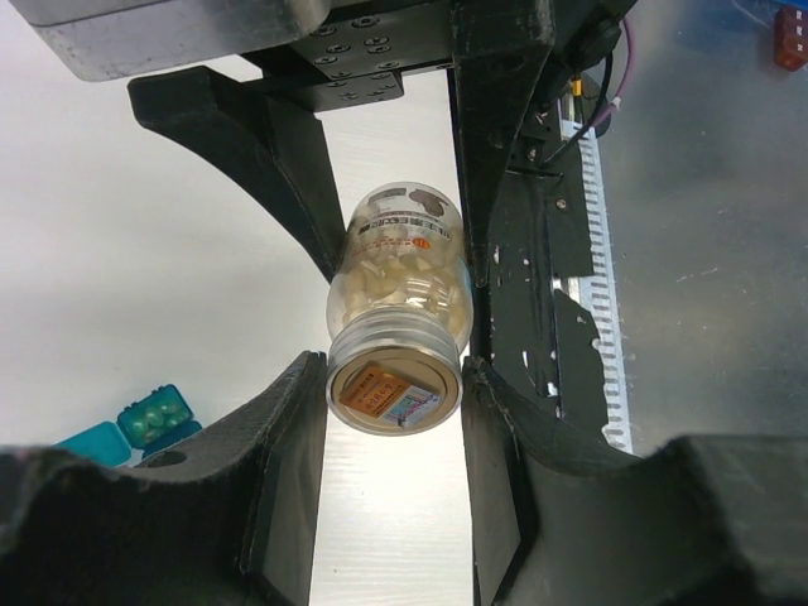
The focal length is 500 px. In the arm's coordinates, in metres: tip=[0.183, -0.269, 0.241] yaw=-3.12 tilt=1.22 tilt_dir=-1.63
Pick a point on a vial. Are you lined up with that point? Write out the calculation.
Vial: pixel (399, 309)
Where the gripper would land if it went straight down: (394, 366)
Gap right in the picture ≈ -0.001 m
Gap up in the picture ≈ 0.014 m
Picture right, in the arm's axes = (cos(yaw), sin(yaw)) = (cos(-3.12), sin(-3.12)) = (-1.000, -0.022)
Picture up, in the arm's axes = (-sin(yaw), cos(yaw)) = (0.022, -1.000)
Move = gap right · picture right + gap up · picture up = -0.001 · (-1.000, -0.022) + 0.014 · (0.022, -1.000) = (0.001, -0.014) m
Target = tip + move = (0.183, -0.269) + (0.001, -0.014) = (0.184, -0.283) m
Length of the move = √(0.001² + (-0.014)²) = 0.014 m
Lined up (within 0.02 m)? 0.014 < 0.02, so yes
